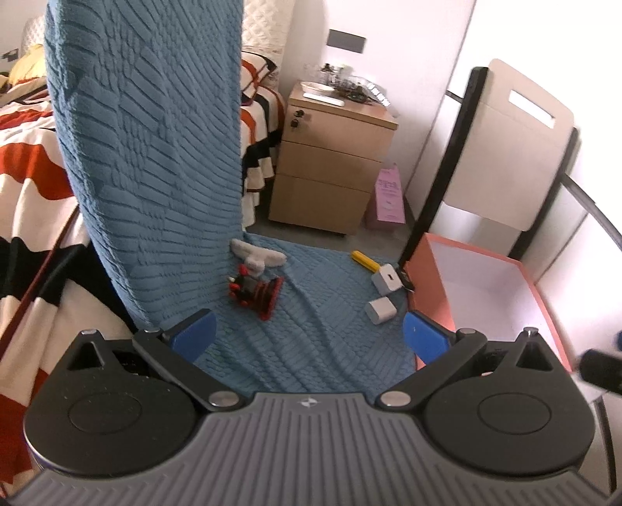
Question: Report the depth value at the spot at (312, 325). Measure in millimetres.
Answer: I'd estimate 489 millimetres.

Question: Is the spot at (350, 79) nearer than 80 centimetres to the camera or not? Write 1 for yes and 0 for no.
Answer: 0

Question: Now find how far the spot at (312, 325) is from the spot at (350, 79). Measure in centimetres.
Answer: Around 102.9 centimetres.

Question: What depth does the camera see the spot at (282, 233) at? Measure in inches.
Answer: It's roughly 50.1 inches from the lens.

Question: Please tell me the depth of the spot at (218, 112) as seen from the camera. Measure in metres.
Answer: It's roughly 0.380 metres from the lens.

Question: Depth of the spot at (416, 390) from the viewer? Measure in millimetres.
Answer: The camera is 62 millimetres from the spot at (416, 390).

